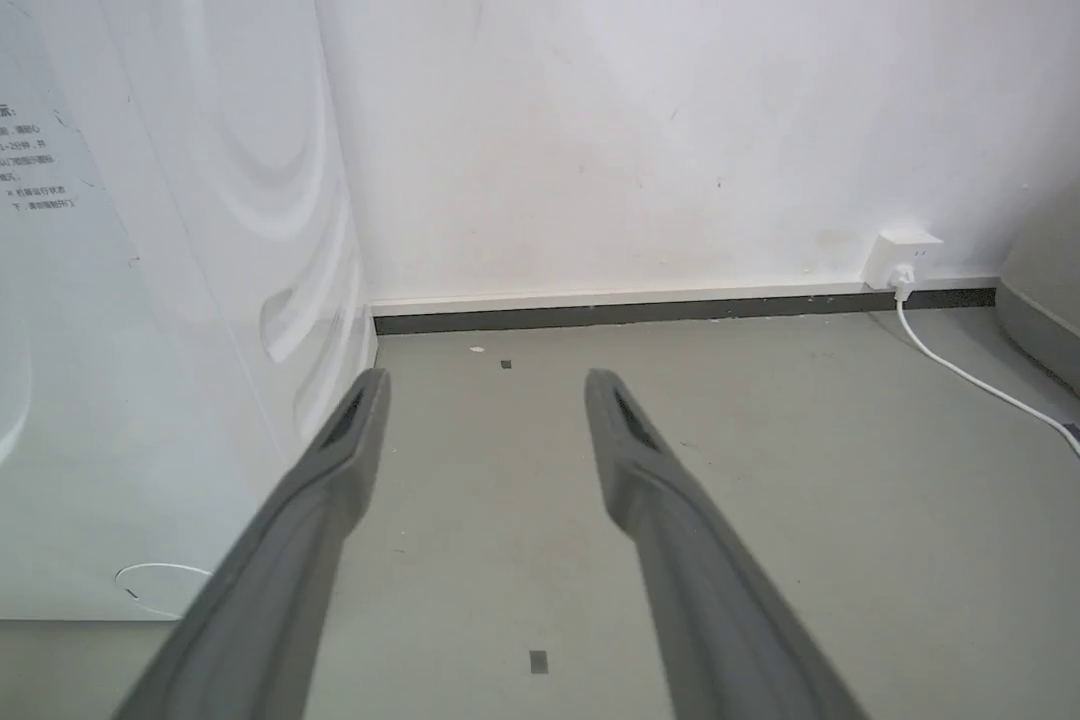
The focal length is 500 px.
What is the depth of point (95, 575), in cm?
42.6
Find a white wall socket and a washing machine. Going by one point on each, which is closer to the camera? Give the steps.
White wall socket: at (904, 246), depth ≈ 79.3 cm
Washing machine: at (108, 343), depth ≈ 26.9 cm
Depths: 26.9 < 79.3
Answer: washing machine
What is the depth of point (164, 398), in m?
0.295
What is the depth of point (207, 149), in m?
0.312
